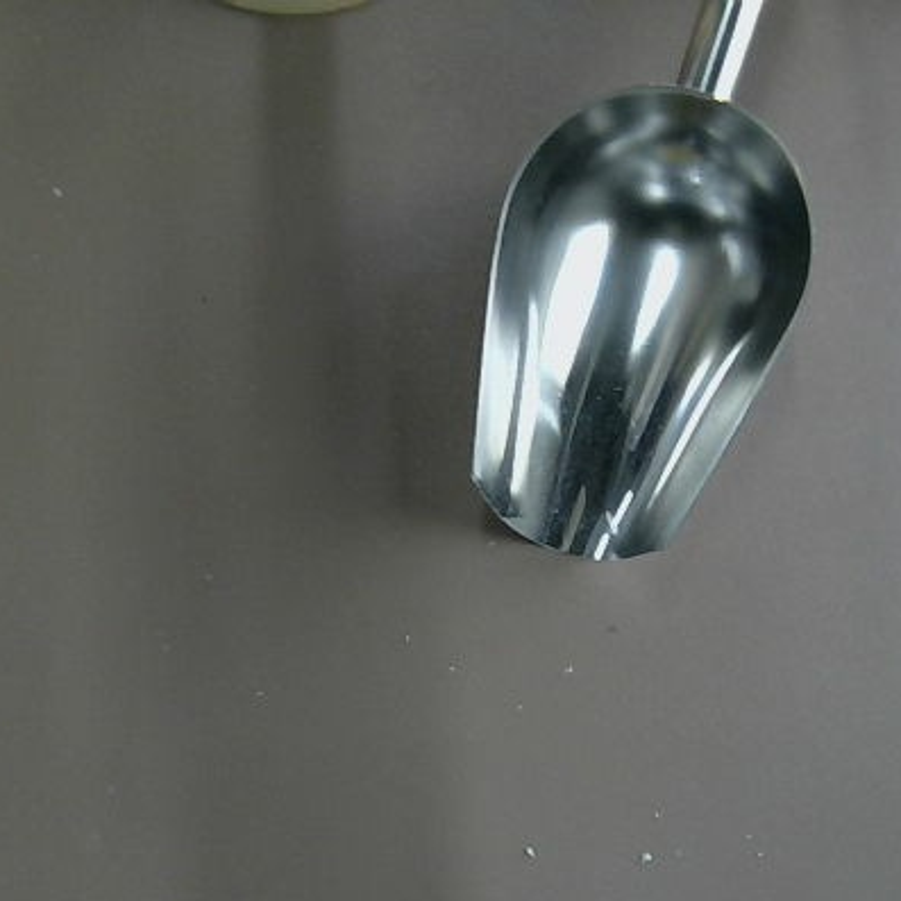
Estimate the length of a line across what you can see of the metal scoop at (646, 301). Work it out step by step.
Real size ~ 14.6 cm
Endpoints: (617, 557), (671, 88)
Apparent size = sqrt((671 - 617)**2 + (557 - 88)**2) = 472 px
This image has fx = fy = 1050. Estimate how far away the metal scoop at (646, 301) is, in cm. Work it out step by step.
Distance = focal length * real size / apparent size = 1050 * 14.6 / 472 = 32.5 cm
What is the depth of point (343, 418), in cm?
36.4
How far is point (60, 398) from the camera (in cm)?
36.7
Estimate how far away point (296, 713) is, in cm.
36.0
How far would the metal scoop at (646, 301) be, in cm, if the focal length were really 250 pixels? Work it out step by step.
Distance = focal length * real size / apparent size = 250 * 14.6 / 472 = 7.7 cm
